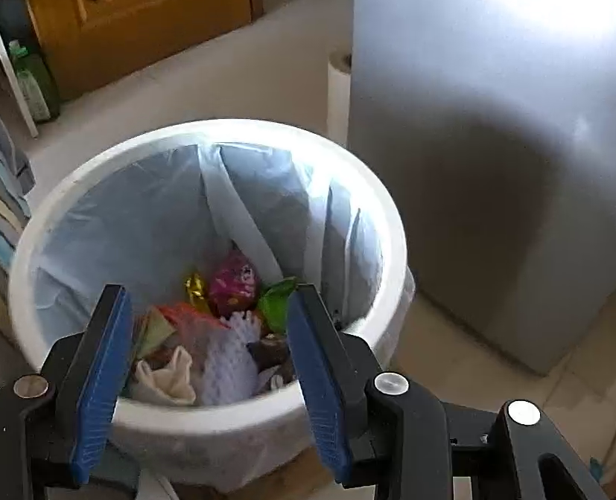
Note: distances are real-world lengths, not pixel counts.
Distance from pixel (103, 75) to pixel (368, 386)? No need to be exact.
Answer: 1423 millimetres
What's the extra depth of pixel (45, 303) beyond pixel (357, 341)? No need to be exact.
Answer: 150 millimetres
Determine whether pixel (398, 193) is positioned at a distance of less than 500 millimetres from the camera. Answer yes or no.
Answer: No
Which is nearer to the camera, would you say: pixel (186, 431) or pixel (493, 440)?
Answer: Pixel (493, 440)
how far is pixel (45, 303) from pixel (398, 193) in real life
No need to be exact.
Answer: 549 millimetres
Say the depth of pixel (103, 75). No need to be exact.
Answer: 1231 millimetres
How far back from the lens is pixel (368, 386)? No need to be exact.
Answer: 84 millimetres
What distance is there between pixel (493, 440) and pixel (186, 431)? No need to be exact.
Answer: 148 millimetres
